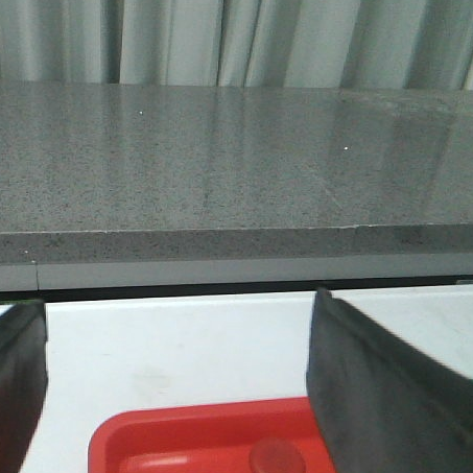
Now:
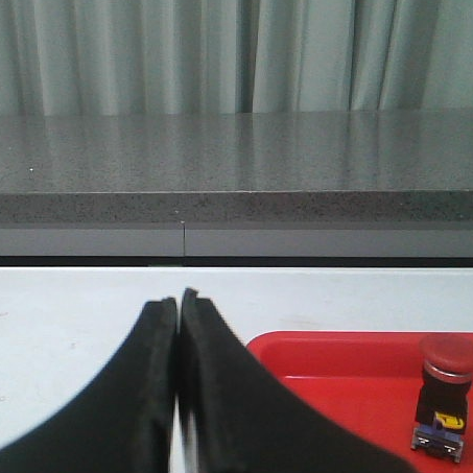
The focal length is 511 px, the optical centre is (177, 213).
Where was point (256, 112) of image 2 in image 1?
[123, 83]
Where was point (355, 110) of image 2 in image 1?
[223, 86]
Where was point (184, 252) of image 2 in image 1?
[38, 286]
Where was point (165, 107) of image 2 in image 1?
[23, 72]
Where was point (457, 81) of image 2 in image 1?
[318, 62]
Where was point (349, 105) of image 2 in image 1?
[217, 78]
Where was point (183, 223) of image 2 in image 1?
[34, 262]
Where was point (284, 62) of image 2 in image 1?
[153, 31]
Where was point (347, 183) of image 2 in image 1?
[203, 216]
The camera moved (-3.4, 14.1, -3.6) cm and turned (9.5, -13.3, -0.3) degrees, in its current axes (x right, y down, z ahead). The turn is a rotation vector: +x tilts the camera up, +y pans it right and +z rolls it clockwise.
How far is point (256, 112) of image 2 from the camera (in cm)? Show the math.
Same point in image 1: (123, 83)
Lens distortion: small
Without the rotation = (123, 83) rotated by (-9.5, 13.3, 0.3) degrees = (243, 170)
Disparity in y = 170 - 112 = 58 px
Pixels from centre = 170 - 213 = -43 px
Depth = (focal length × move down - pixels from centre × move ahead) / disparity = (511 × 14.1 - (-43) × (-3.6)) / 58 = (7205.1 - 154.8) / 58 = 7050.3 / 58 = 121.6 cm
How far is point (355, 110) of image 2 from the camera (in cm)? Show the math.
Same point in image 1: (223, 86)
Lens distortion: small
Without the rotation = (223, 86) rotated by (-9.5, 13.3, 0.3) degrees = (345, 170)
Disparity in y = 170 - 110 = 60 px
Pixels from centre = 170 - 213 = -43 px
Depth = (focal length × move down - pixels from centre × move ahead) / disparity = (511 × 14.1 - (-43) × (-3.6)) / 60 = (7205.1 - 154.8) / 60 = 7050.3 / 60 = 117.5 cm
